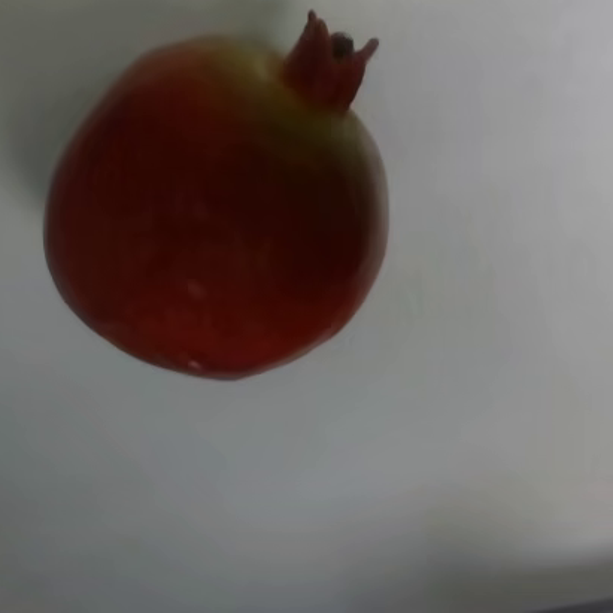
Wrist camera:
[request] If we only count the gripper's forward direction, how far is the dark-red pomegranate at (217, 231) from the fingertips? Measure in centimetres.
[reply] approx. 5.9 centimetres
